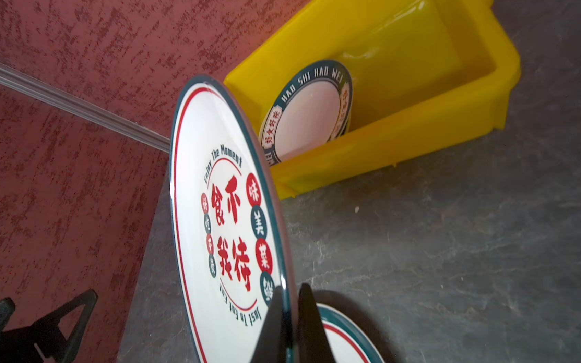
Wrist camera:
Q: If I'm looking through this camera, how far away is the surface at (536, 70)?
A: The camera is separated from the surface at (536, 70) by 22.3cm.
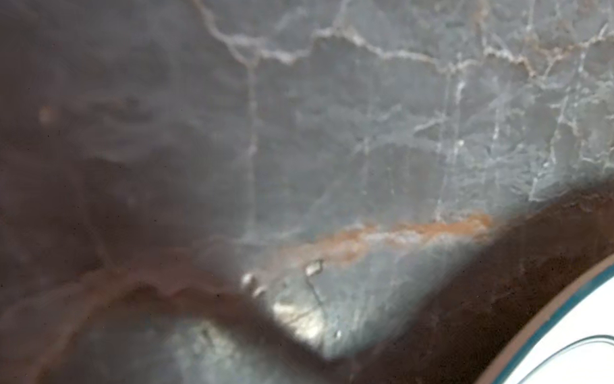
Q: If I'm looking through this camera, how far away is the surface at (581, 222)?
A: The camera is separated from the surface at (581, 222) by 11.3cm.
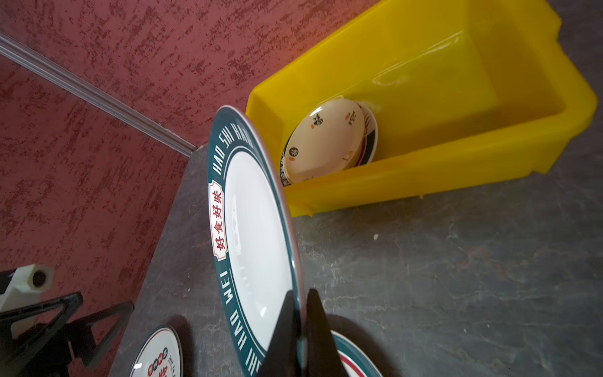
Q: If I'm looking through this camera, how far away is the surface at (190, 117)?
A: The camera is separated from the surface at (190, 117) by 64.7cm.
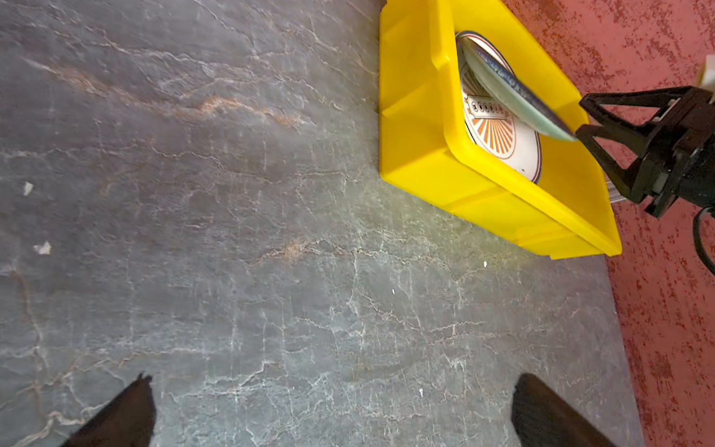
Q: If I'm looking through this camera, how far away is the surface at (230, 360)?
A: The camera is separated from the surface at (230, 360) by 22.2cm.
